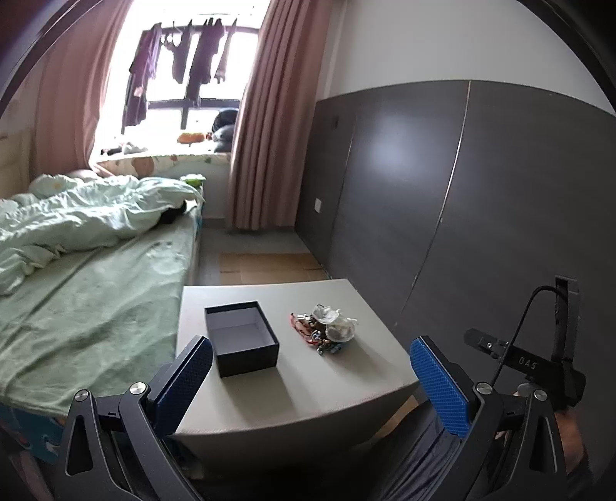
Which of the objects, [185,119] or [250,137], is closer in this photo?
[250,137]

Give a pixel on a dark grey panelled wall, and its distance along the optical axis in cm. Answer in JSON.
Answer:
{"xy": [438, 200], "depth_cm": 71.2}

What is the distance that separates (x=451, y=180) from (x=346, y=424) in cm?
75.6

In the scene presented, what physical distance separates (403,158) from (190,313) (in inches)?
36.29

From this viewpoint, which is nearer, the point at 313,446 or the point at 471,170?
the point at 313,446

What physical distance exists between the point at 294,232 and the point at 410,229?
134.6 cm

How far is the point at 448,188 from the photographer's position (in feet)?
2.173

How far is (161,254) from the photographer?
2.005 feet

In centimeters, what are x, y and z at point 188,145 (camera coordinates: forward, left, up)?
(185.5, 117.9, 118.7)

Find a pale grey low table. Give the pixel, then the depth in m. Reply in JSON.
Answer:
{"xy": [327, 385], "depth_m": 0.351}

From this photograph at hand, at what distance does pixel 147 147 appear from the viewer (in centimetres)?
154.9

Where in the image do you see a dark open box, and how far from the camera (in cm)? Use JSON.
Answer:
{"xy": [241, 337], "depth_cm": 40.9}

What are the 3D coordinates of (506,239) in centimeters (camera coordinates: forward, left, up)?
(48.2, -54.2, 7.9)

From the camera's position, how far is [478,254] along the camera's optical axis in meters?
0.577

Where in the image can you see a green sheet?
[88,293]

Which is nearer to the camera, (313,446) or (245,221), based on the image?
(313,446)

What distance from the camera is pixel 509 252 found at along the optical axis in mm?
474

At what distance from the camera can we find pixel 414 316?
2.738 feet

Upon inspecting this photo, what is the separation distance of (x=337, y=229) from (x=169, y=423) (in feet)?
4.465

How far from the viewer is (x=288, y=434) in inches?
11.72

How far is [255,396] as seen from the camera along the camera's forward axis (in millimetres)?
310
